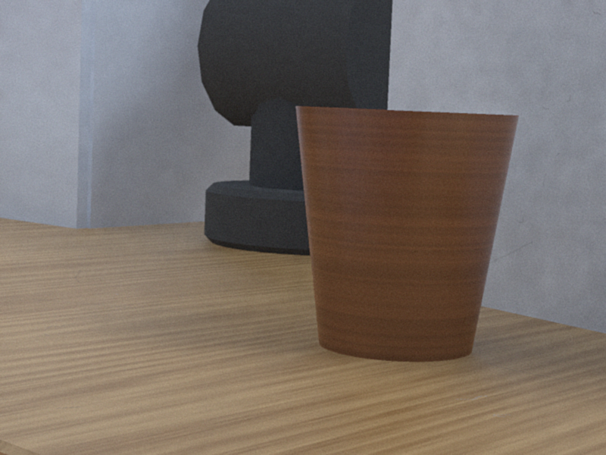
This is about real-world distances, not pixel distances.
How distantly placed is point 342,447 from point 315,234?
0.13 metres

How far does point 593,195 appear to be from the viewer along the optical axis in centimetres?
48.7

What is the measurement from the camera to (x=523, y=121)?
1.698ft

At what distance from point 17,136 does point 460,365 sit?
0.49 metres

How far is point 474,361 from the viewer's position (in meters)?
0.42

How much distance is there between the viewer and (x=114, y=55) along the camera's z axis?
2.618ft

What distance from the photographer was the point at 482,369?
40.5cm

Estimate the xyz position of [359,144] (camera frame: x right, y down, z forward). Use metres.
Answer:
(0.018, -0.027, 0.400)

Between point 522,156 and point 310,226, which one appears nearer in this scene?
point 310,226

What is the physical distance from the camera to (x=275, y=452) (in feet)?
0.98

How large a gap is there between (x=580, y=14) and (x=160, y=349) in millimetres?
215

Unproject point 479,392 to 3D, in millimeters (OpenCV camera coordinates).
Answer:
(53, 50, 372)

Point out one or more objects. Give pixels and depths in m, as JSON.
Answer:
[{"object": "cup", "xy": [401, 226], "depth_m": 0.402}]

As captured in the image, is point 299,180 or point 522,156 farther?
point 299,180

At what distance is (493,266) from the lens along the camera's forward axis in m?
0.53

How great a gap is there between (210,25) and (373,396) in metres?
0.41

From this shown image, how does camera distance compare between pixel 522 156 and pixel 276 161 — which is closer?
pixel 522 156

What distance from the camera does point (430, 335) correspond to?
0.41 metres
